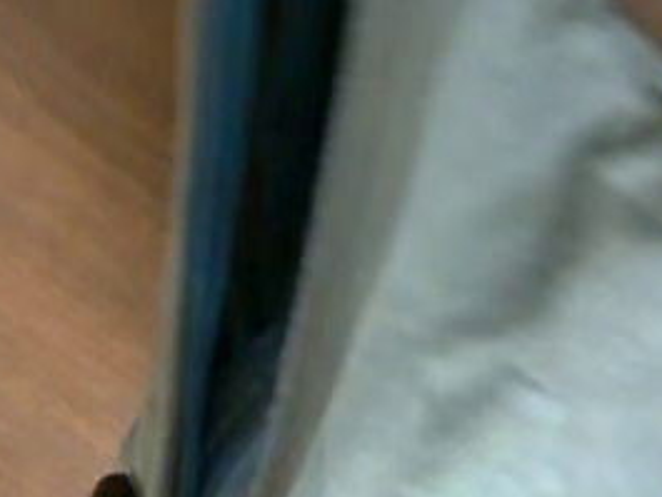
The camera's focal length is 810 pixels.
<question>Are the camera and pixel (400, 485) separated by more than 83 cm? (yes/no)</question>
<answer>no</answer>
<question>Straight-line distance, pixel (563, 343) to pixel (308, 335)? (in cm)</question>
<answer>about 9.6 cm</answer>
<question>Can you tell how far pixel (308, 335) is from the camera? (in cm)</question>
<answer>about 31.1 cm</answer>
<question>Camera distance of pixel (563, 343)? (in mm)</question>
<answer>about 328 mm</answer>
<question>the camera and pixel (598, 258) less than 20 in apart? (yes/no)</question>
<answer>yes</answer>
